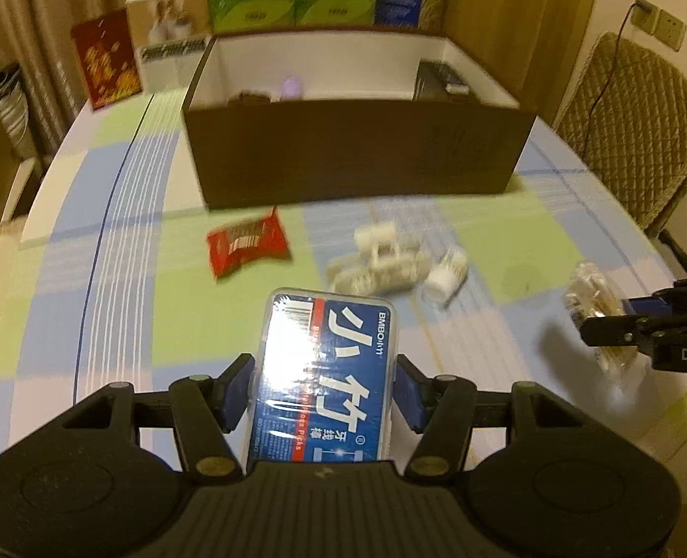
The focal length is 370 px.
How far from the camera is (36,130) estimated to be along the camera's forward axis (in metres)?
1.06

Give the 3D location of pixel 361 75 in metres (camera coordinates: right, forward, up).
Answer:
(0.030, 0.485, 0.301)

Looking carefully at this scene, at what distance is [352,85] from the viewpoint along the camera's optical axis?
0.50 meters

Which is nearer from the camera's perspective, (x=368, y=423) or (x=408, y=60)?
(x=368, y=423)

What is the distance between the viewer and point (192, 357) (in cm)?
25.7

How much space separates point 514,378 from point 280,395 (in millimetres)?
213

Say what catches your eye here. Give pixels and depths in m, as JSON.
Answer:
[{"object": "flat blue-labelled case", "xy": [326, 378], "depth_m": 0.131}]

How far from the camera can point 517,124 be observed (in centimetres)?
31.4

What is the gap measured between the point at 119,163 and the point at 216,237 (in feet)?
0.72

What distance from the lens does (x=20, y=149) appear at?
0.93 meters

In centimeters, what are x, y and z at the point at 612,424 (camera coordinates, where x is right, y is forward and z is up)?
(23.3, 23.5, -12.5)

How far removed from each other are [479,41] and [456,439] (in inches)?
36.17

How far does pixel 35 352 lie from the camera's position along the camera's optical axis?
9.32 inches

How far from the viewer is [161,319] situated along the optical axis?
0.902ft

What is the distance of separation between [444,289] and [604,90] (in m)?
0.88

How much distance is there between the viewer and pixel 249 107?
0.27m

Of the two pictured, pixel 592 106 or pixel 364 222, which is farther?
pixel 592 106

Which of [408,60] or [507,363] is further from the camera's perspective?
[408,60]
